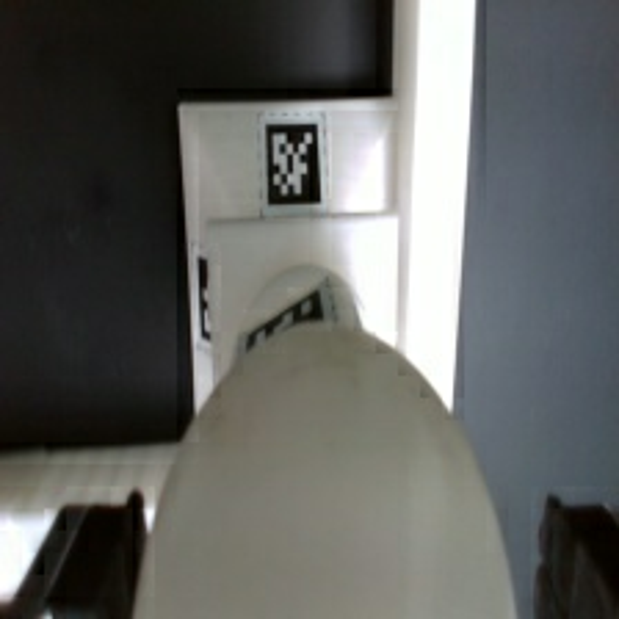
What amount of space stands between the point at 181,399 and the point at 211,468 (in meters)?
0.140

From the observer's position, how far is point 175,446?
0.197 m

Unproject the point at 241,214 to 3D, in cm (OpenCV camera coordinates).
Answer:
(-2.9, -2.1, 17.5)

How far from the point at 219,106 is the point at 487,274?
12.8 centimetres

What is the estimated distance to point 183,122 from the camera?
0.174m

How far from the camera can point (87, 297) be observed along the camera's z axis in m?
0.184

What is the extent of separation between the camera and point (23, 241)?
0.582 feet

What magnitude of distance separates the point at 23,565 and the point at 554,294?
0.238 metres

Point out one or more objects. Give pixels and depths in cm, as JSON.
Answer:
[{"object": "bulb", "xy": [332, 457], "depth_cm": 6.2}]

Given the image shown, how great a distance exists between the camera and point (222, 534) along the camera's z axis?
2.39 inches

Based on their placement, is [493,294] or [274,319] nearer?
[274,319]

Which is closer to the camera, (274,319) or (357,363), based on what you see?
(357,363)

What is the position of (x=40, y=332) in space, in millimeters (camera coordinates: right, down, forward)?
(-115, 7, 184)

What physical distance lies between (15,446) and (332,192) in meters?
0.152

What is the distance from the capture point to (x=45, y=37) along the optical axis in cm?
16.6

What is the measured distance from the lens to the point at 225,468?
0.064m

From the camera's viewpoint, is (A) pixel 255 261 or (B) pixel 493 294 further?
(B) pixel 493 294

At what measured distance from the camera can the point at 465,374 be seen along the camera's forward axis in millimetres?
211
